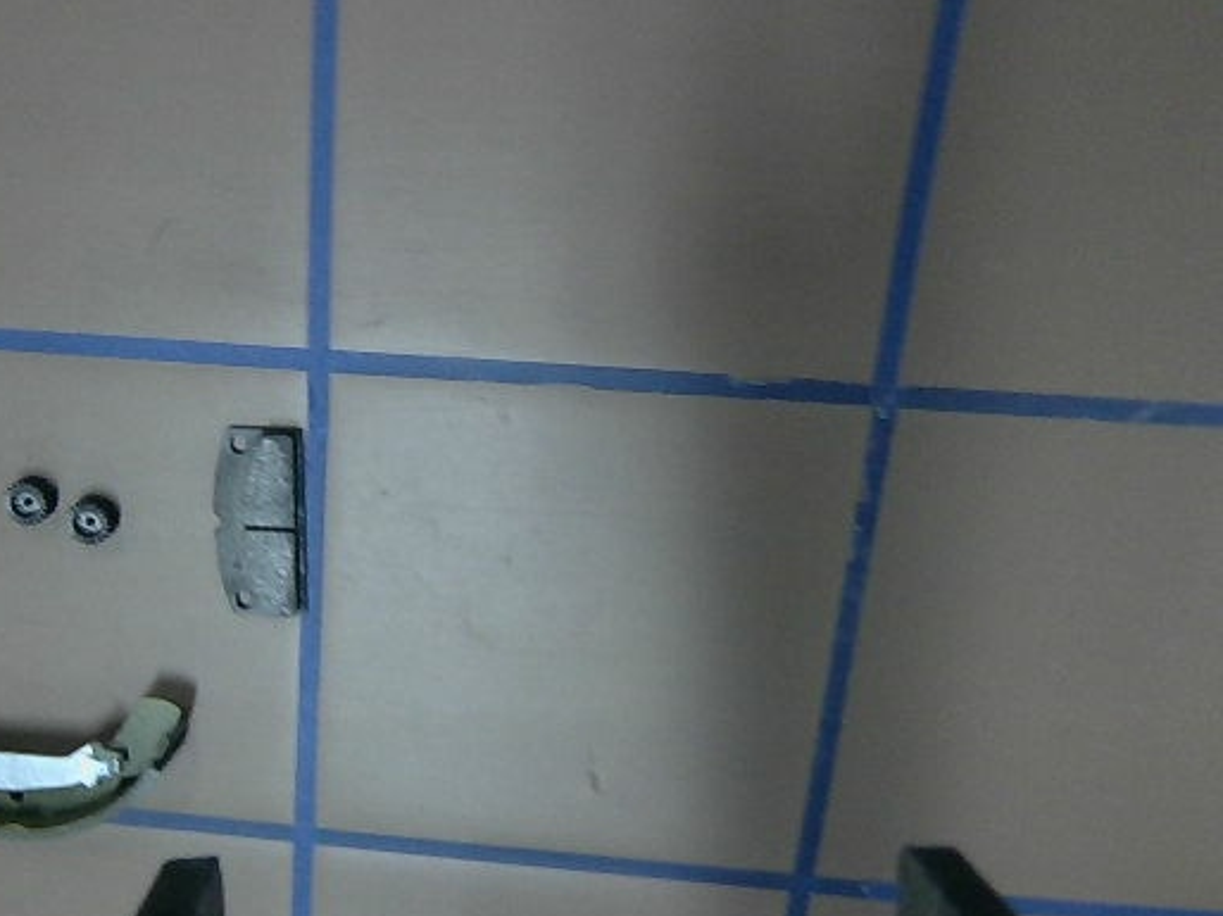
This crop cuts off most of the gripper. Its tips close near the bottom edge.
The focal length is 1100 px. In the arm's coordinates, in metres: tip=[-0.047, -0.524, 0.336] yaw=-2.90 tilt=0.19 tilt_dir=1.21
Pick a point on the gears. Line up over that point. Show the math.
Gears: pixel (98, 519)
Going straight down, the gripper lands at: (577, 411)
Offset right in the image ~ -0.221 m
Offset up in the image ~ -0.053 m
Image right, in the arm's axes = (cos(yaw), sin(yaw)) = (cos(-2.90), sin(-2.90)) = (-0.971, -0.239)
Image up, in the arm's axes = (-sin(yaw), cos(yaw)) = (0.239, -0.971)
Move = offset right * image right + offset up * image up = -0.221 * (-0.971, -0.239) + (-0.053) * (0.239, -0.971) = (0.202, 0.104) m
Target = tip + move = (-0.047, -0.524) + (0.202, 0.104) = (0.155, -0.420) m
Length of the move = sqrt(0.202**2 + 0.104**2) = 0.227 m
Lined up already (within 0.02 m)? 0.227 >= 0.02, so no
